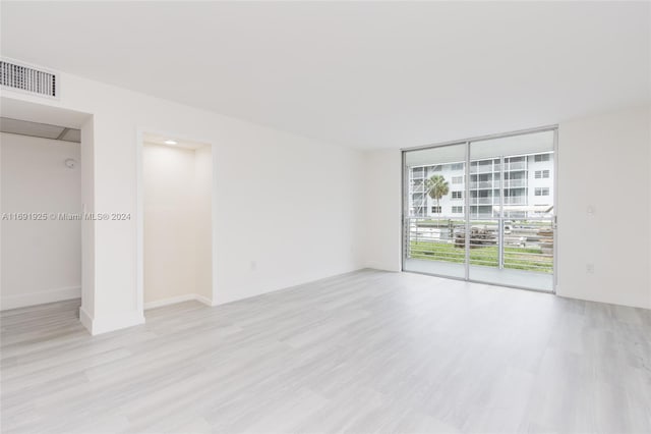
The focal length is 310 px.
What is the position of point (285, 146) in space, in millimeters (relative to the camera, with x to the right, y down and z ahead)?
(-611, -1074, 4664)

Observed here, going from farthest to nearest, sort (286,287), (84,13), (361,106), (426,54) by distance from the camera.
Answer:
(286,287) → (361,106) → (426,54) → (84,13)

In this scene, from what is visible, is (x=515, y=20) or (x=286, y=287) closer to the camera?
(x=515, y=20)

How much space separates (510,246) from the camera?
5180 millimetres

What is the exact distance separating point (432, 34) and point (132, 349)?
11.0 feet

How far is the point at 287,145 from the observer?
185 inches

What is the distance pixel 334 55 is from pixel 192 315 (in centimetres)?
302

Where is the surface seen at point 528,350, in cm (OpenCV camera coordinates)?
(167, 110, 253)

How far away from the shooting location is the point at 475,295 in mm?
4156

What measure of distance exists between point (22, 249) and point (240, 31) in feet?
13.2

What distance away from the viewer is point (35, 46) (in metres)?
2.26

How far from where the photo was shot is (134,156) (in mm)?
3113

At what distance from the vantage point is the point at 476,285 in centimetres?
470

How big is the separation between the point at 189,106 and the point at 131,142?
779mm

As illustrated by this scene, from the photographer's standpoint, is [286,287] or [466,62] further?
[286,287]

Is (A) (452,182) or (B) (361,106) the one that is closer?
(B) (361,106)

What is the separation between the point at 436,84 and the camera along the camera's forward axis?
114 inches

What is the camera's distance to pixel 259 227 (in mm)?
4316

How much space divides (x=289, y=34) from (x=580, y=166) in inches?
161

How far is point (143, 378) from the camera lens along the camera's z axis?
2.13 m

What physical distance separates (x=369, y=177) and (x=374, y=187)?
242 millimetres

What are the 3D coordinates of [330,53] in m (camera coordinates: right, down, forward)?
(0.04, -1.25, 2.35)

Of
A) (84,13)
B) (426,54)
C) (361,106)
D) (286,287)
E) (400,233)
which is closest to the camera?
(84,13)
